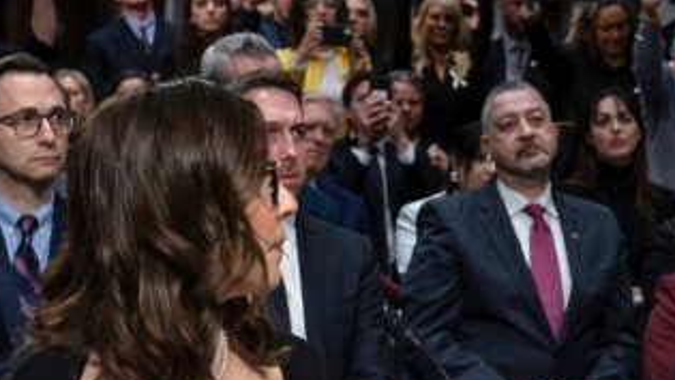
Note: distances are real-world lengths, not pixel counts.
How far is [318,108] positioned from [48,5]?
0.97m

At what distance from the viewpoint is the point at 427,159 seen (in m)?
7.29

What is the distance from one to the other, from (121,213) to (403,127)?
16.6 ft

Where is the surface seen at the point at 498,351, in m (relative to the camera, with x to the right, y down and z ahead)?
(0.44, 0.44, 5.44)

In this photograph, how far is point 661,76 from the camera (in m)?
7.32

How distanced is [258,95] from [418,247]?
1.08 meters

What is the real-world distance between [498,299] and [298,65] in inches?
83.3

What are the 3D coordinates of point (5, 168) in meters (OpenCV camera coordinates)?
(-0.79, -0.05, 4.74)

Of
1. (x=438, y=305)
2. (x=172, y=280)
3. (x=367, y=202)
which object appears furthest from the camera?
(x=367, y=202)

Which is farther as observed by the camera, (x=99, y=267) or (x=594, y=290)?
(x=594, y=290)

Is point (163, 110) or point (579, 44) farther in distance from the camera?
point (579, 44)

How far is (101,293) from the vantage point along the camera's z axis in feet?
7.46

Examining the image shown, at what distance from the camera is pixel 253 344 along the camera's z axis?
2355mm

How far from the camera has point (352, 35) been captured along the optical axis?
7.51 metres

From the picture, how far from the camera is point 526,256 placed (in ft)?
18.3

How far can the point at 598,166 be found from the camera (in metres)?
6.70

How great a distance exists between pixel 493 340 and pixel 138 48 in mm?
3179

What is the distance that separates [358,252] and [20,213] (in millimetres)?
802

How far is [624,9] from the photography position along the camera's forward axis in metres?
7.92

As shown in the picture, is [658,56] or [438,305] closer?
[438,305]

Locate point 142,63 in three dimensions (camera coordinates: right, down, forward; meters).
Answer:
(-0.81, -0.52, 8.18)

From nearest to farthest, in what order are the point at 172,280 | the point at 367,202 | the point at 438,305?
the point at 172,280, the point at 438,305, the point at 367,202

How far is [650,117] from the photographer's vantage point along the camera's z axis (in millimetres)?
7369
